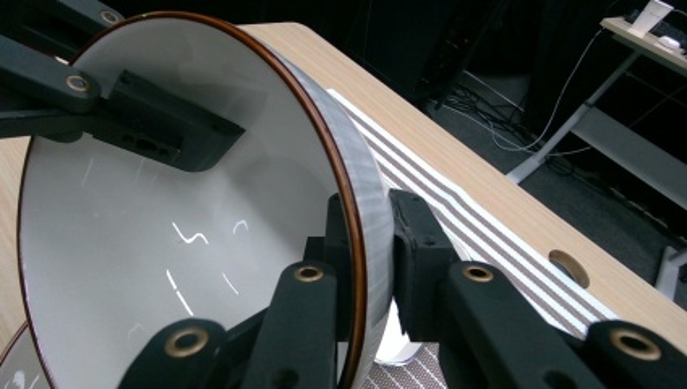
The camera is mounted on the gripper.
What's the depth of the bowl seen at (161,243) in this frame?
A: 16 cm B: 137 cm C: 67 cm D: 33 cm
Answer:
A
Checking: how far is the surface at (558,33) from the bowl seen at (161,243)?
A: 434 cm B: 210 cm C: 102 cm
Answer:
B
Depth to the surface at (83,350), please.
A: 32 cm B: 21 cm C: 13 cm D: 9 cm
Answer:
C
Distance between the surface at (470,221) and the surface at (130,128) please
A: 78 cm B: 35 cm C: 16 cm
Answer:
B
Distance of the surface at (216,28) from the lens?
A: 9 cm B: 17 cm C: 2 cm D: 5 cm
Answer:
A
